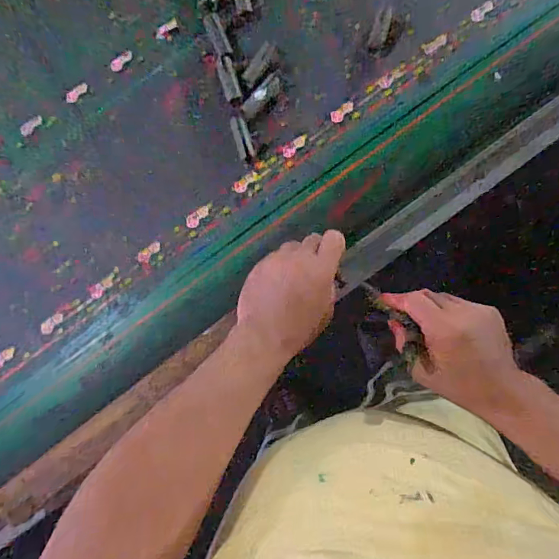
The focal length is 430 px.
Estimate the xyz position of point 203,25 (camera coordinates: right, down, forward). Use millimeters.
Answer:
(-100, -338, 586)

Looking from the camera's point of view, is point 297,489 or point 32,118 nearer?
point 297,489

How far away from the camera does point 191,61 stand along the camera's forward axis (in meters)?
0.590

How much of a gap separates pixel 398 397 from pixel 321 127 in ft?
1.144

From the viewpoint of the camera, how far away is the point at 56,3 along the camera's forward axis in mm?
589

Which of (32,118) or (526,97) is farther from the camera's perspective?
(32,118)

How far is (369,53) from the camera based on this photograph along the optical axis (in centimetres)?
56.2

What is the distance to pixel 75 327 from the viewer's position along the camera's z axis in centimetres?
55.7

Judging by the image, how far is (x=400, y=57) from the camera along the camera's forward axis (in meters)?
0.554

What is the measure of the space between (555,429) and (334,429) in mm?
200

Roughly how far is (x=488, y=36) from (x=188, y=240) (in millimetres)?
462

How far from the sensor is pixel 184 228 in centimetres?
56.2

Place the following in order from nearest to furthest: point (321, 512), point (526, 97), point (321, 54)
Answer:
point (321, 512) < point (526, 97) < point (321, 54)

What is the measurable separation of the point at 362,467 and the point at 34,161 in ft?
1.820

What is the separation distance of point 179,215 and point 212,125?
0.403 feet

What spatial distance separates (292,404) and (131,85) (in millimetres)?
481

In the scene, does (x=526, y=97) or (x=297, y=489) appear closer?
(x=297, y=489)

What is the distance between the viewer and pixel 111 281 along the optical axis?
1.838 ft

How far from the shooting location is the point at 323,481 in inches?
13.08

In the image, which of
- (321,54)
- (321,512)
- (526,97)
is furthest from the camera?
(321,54)

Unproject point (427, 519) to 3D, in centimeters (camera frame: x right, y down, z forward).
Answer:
(9.7, 15.8, 27.8)

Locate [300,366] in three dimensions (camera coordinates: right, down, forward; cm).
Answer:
(2.2, 8.8, 43.7)

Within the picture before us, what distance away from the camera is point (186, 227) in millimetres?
562
